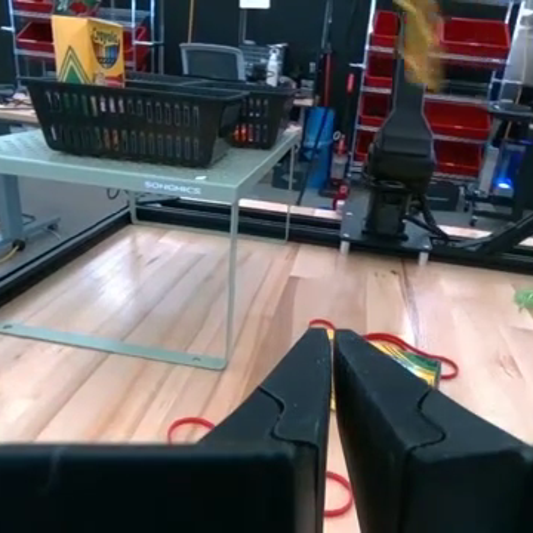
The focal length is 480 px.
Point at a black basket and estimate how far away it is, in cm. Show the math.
Pixel: (165, 125)
Opposite edges: (130, 158), (134, 84)
Span in pixels = √((134 - 130)² + (158 - 84)²) = 74 px
True span ≈ 5.4 cm
Distance from the camera = focal length × true span / span in pixels = 480 × 5.4 / 74 = 35.0 cm
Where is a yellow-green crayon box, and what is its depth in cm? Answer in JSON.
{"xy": [89, 37], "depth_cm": 34.9}
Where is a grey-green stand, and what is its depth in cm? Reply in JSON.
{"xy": [17, 154], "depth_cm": 35.7}
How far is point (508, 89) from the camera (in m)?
3.639
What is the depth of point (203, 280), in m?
0.541
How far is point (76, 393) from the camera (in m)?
0.346
